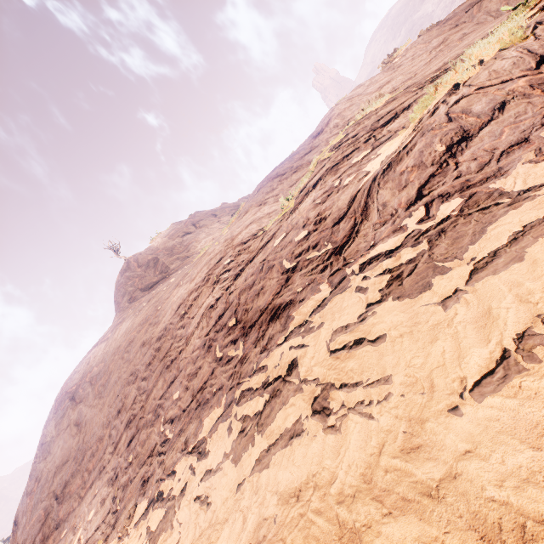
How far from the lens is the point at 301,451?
255 centimetres

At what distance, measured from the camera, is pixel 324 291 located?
4520 millimetres

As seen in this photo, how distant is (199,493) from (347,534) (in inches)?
121

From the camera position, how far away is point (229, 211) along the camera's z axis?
37.4m

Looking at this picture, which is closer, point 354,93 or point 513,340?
point 513,340

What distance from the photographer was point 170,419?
7.58 meters

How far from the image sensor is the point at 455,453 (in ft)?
4.99

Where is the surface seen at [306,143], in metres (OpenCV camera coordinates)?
(1.79, -6.71, 14.16)

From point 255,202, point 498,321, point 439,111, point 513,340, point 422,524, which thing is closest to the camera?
point 422,524

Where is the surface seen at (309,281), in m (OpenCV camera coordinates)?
(0.72, 0.19, 5.17)

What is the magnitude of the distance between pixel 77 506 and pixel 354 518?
1601 centimetres

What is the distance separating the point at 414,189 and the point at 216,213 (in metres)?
35.1

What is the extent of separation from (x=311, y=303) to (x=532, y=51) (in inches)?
176

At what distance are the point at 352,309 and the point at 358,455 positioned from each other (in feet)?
5.66

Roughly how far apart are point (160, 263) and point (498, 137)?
30769 millimetres

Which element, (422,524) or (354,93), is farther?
(354,93)

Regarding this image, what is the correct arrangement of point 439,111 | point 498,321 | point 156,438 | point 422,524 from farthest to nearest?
point 156,438 → point 439,111 → point 498,321 → point 422,524

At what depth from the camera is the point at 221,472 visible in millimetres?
3723

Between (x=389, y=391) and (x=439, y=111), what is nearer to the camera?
(x=389, y=391)

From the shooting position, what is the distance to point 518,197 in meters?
2.59

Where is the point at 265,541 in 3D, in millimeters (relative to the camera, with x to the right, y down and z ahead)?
(-51, 2180, 2197)

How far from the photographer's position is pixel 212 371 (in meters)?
6.86

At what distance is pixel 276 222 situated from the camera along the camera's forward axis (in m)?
9.00
